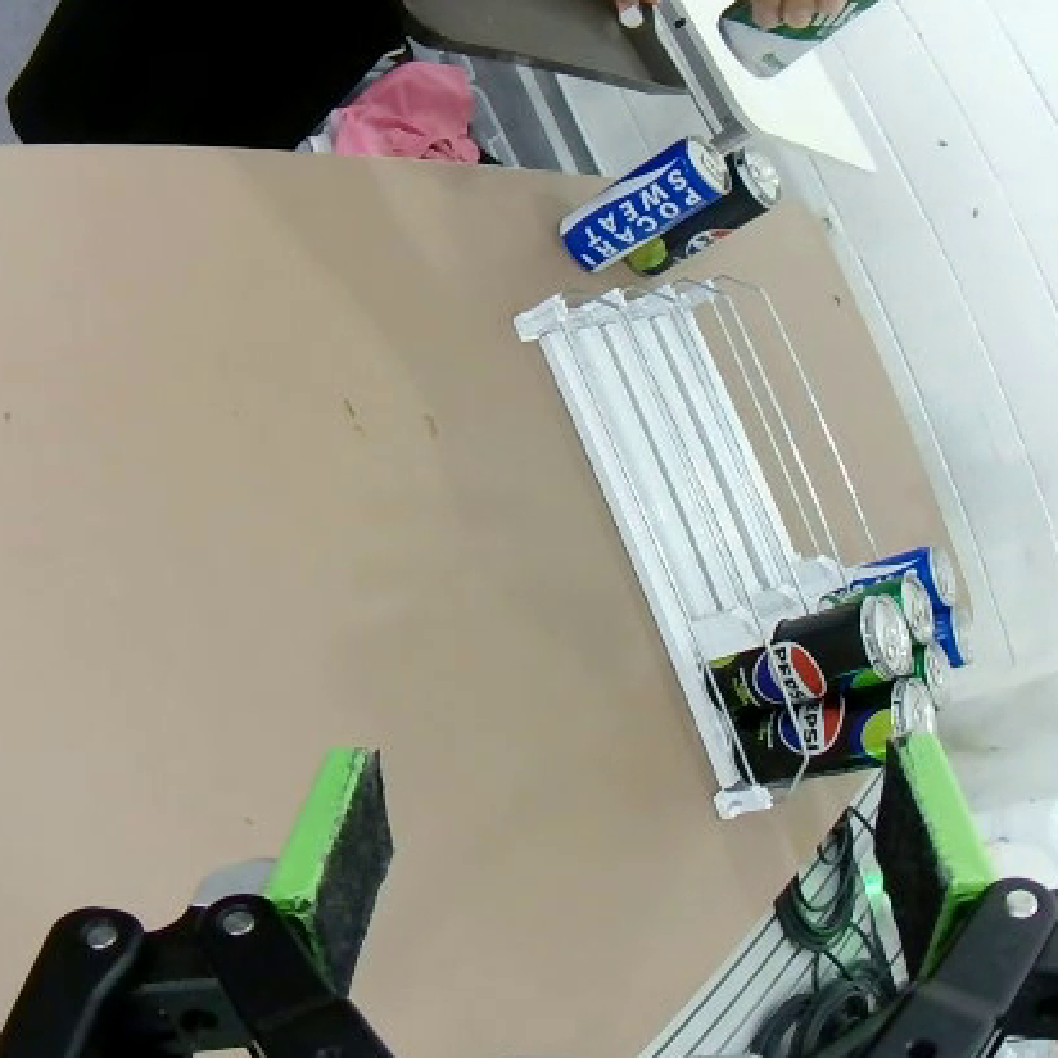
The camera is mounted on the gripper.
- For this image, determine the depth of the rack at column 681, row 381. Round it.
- approx. 74 centimetres
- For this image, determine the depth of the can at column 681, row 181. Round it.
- approx. 64 centimetres
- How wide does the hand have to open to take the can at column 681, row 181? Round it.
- approx. 5 centimetres
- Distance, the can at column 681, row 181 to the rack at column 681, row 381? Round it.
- approx. 17 centimetres
